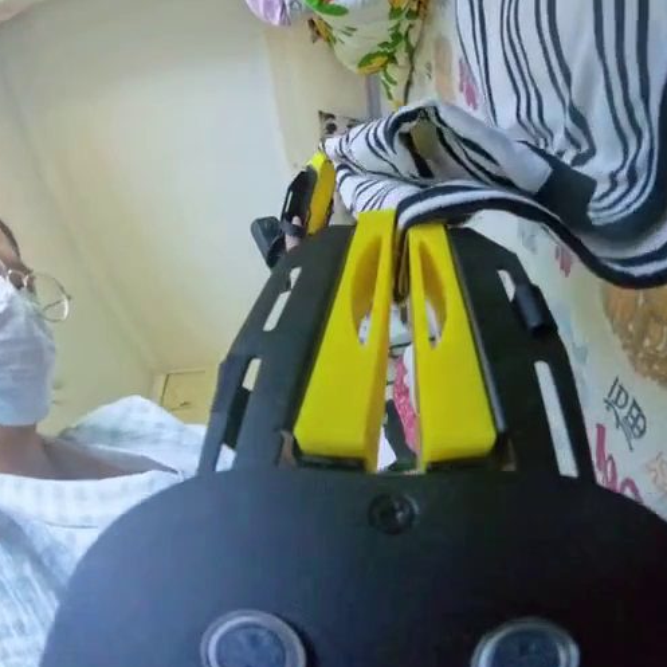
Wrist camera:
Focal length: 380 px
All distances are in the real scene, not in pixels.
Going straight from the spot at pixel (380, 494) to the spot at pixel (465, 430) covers 0.8 inches.
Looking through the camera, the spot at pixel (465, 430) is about 2.6 inches away.
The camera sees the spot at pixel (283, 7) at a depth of 33.5 inches.
